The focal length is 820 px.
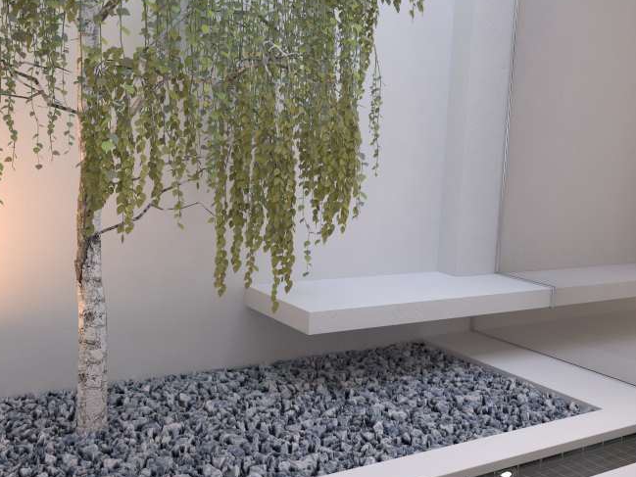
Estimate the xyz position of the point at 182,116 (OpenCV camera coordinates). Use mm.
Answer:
(-608, -557, 4002)

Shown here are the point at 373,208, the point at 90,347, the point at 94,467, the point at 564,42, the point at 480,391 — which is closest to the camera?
the point at 94,467

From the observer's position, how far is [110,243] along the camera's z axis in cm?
393

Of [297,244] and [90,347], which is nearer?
[90,347]

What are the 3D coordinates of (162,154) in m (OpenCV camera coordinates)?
(-0.44, -0.24, 2.53)

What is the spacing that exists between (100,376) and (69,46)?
1397mm

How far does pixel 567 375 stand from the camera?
158 inches

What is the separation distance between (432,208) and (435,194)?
0.08 meters

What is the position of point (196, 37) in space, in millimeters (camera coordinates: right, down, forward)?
(-339, -563, 2459)

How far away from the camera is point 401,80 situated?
4.50 m

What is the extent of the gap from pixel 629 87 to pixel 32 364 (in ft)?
9.72

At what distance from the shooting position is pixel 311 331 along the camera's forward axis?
3672 mm

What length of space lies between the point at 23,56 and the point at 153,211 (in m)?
1.62

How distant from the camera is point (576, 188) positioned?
415 centimetres

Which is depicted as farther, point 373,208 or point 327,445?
point 373,208

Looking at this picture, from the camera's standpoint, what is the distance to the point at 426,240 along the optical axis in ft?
15.5

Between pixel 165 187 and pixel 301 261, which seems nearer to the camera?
pixel 165 187

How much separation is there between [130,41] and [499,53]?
1929mm

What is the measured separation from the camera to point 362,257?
14.9 feet

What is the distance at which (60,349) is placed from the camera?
3.90 metres

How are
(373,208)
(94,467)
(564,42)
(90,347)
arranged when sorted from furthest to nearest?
(373,208) > (564,42) > (90,347) > (94,467)

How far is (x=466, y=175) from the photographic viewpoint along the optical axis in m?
4.56

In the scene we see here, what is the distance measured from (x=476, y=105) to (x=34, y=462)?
2749 mm
